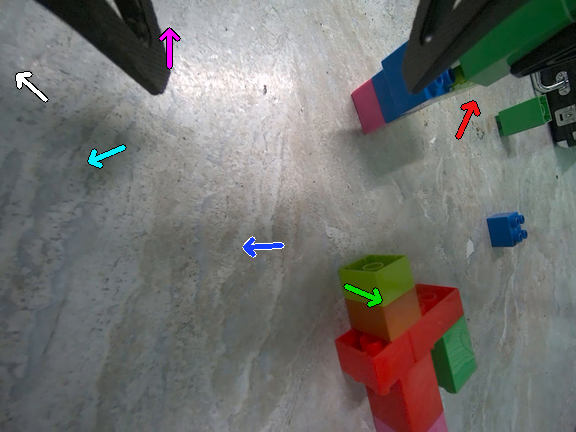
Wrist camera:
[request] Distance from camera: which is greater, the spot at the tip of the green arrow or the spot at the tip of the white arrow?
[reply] The spot at the tip of the green arrow.
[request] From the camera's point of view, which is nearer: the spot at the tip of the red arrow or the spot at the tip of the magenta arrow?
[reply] The spot at the tip of the magenta arrow.
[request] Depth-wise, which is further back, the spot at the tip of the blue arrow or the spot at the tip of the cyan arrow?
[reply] The spot at the tip of the blue arrow.
